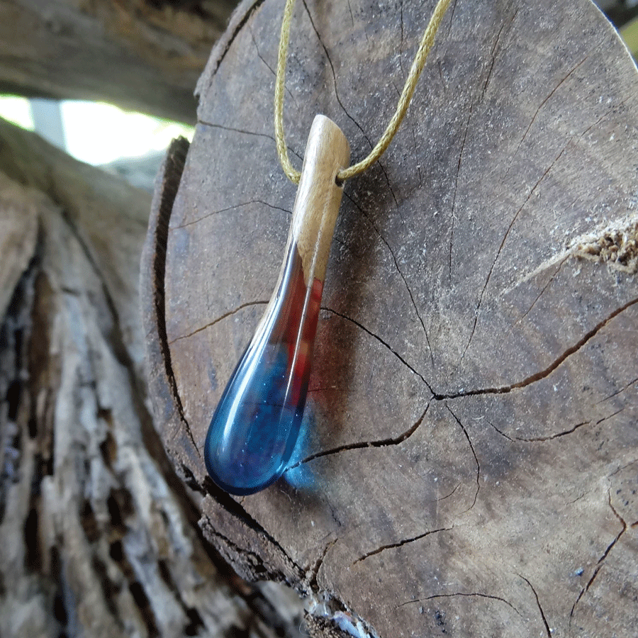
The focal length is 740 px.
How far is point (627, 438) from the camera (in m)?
0.080
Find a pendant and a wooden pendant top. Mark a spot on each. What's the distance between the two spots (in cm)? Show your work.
Pendant: at (281, 336), depth: about 9.6 cm
Wooden pendant top: at (319, 196), depth: about 9.8 cm
Offset across the image: about 1.9 cm
Depth offset = 9.8 - 9.6 = 0.2 cm
Total distance = sqrt(offset across the image^2 + depth offset^2) = sqrt(1.9^2 + 0.2^2) = 1.9 cm
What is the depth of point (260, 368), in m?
0.096
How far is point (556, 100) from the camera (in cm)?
8.7
